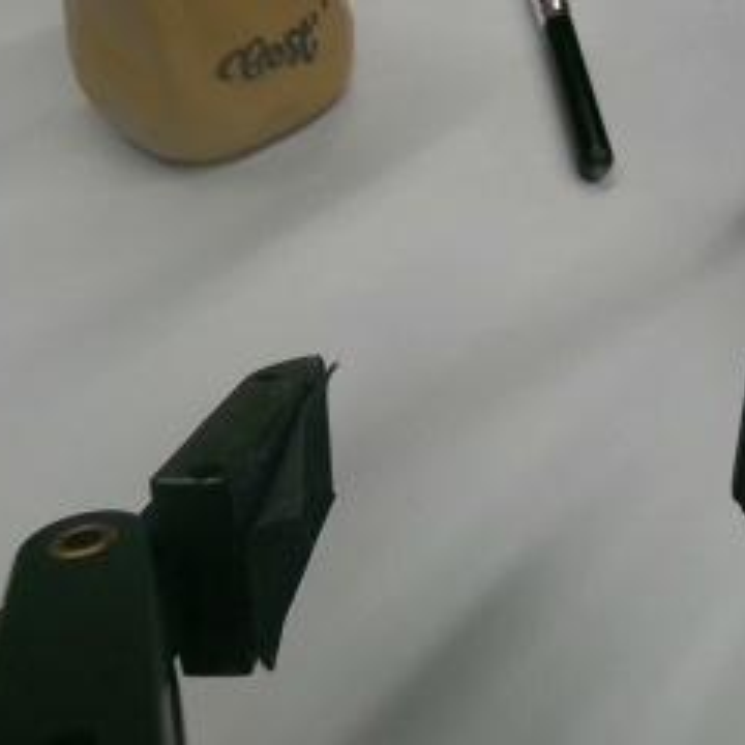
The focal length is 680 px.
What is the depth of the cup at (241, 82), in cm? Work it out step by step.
True size ≈ 7.7 cm
Opposite edges: (79, 82), (346, 82)
Apparent size = 346 − 79 = 267 px
Distance from the camera = focal length × true size / apparent size = 680 × 7.7 / 267 = 19.6 cm
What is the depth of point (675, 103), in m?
0.246
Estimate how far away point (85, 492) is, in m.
0.152
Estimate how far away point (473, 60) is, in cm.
24.9
